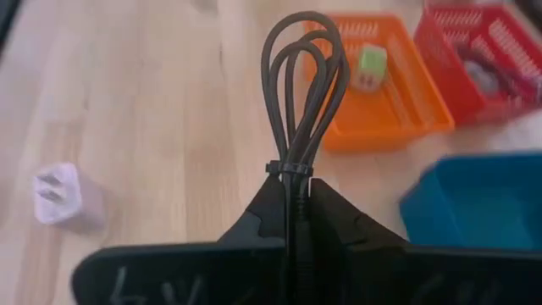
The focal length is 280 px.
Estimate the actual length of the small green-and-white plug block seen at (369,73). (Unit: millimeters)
51 millimeters

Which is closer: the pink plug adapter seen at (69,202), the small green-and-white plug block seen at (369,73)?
The pink plug adapter

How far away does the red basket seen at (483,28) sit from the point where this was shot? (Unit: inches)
13.8 inches

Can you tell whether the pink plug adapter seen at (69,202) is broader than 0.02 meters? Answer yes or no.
Yes

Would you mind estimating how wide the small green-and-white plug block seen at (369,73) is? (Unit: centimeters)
3.1 centimeters

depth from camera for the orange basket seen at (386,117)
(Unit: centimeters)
30.4 centimeters

